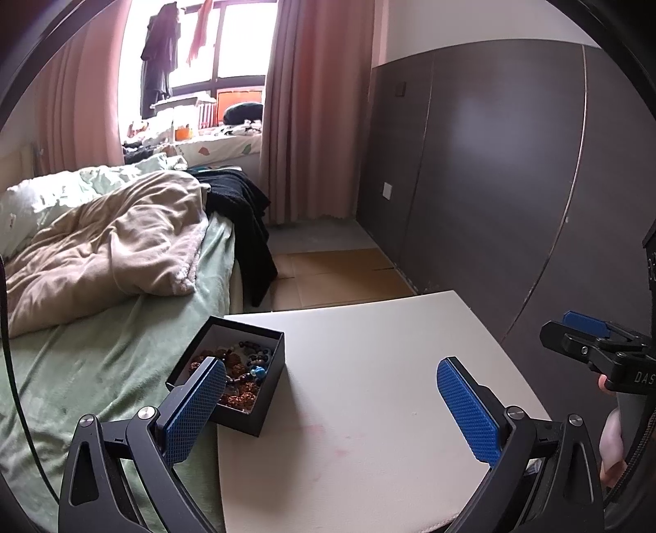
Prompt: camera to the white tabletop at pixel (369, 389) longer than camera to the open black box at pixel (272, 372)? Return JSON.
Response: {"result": true}

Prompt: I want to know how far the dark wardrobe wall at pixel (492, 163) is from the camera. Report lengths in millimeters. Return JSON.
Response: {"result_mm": 638}

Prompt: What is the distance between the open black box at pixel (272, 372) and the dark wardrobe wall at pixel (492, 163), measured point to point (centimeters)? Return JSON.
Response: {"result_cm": 86}

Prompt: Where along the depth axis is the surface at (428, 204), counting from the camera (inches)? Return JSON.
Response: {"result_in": 40}

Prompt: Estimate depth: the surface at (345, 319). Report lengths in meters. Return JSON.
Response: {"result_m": 0.40}

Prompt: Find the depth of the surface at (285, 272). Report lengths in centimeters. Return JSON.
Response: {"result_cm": 127}

